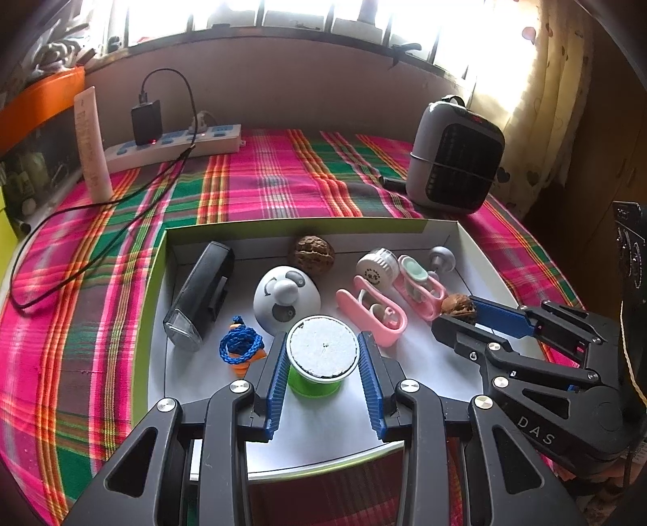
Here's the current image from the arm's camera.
closer: the surface at [398, 118] or the surface at [329, 158] = surface at [329, 158]
camera depth of the surface at [362, 311] (cm) = 15
the surface at [252, 152] range from camera (cm) = 32
the surface at [231, 97] or the surface at [280, 256] farther away = surface at [231, 97]
true distance the surface at [280, 256] to the surface at [362, 311] (cm) = 7
dist the surface at [329, 158] to the surface at [158, 340] (cm) = 32
